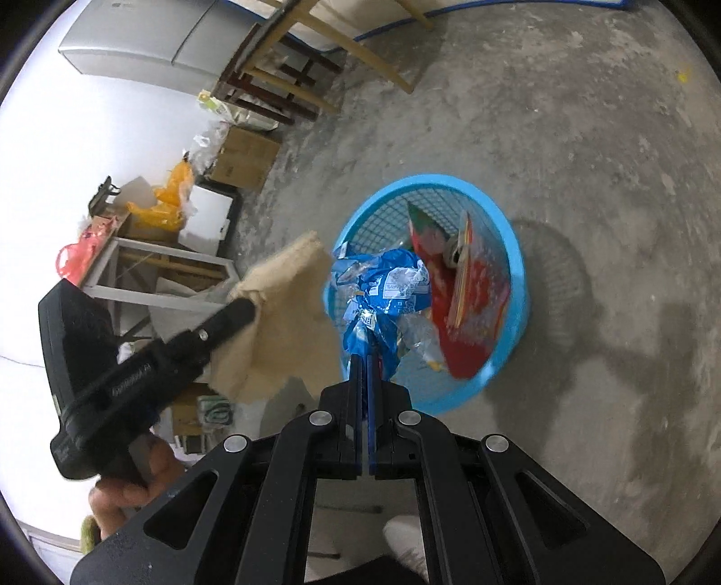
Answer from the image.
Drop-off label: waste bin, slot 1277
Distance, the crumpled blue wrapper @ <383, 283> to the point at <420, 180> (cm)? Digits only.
20.1

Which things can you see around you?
Basket, wrappers, wooden stool, cardboard box, plastic bags, concrete floor

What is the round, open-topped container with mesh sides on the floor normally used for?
It is normally used for collecting rubbish or holding loose items.

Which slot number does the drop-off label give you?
Slot 1277

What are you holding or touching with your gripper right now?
The gripper's tips are at a crumpled blue plastic wrapper.

